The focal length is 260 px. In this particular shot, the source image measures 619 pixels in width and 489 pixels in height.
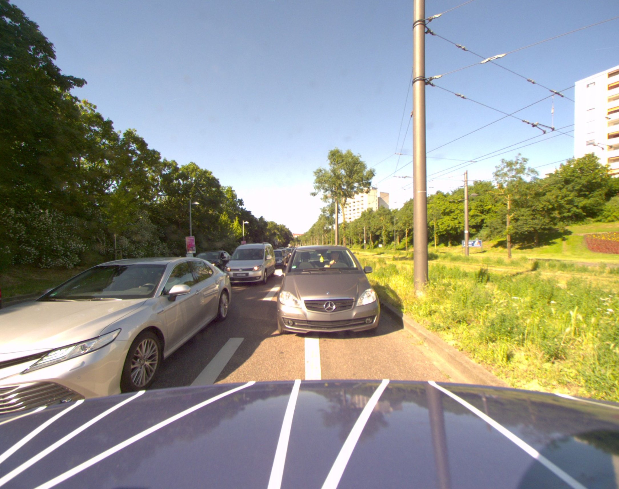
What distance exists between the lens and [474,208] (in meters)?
48.0

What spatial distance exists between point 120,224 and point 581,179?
54.9 meters

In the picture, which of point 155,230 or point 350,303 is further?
point 155,230

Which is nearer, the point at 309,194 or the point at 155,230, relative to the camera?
the point at 309,194

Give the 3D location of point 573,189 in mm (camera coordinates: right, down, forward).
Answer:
(35868, -7497, 37268)

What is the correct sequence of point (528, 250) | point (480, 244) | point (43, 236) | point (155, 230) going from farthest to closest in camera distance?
point (480, 244), point (528, 250), point (155, 230), point (43, 236)

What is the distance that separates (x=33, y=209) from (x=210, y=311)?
1768 centimetres

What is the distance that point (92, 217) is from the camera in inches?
786

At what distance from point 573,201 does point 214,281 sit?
162ft

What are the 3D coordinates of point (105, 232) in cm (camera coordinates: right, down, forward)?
(-1599, -91, 1966)

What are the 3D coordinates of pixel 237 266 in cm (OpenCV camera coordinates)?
(-304, 90, 1070)

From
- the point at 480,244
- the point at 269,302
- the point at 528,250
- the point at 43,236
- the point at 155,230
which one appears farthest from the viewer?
the point at 480,244

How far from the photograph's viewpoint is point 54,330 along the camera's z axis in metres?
2.53

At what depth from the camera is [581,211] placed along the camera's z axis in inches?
1441

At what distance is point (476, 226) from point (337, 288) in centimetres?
6270

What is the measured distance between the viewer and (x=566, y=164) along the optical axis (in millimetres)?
38741

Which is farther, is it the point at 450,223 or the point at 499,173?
the point at 450,223

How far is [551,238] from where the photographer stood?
36.8 m

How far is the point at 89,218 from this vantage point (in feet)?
62.1

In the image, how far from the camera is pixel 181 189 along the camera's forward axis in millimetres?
26095

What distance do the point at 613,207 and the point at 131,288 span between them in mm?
53171

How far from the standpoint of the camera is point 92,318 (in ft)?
9.22

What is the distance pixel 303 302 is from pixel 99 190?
2309cm
